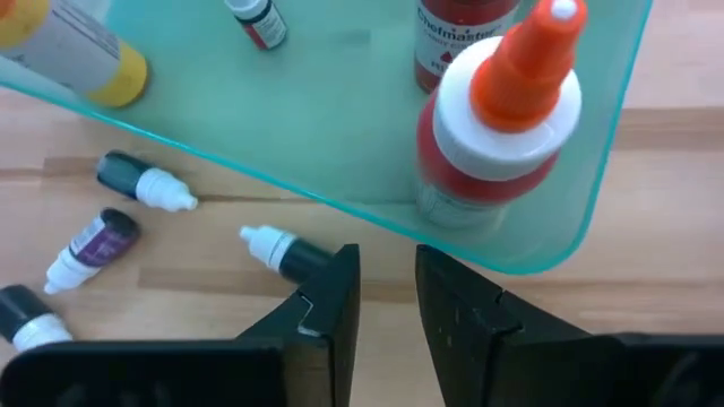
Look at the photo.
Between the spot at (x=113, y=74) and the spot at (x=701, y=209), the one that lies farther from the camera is the spot at (x=113, y=74).
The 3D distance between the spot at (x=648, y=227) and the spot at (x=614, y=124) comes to 4.6cm.
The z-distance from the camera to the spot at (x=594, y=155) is 15.9cm.
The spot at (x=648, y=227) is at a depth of 15.2cm.
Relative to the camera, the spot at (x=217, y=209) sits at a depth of 17.8cm.
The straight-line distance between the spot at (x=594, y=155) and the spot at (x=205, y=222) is 18.1cm.
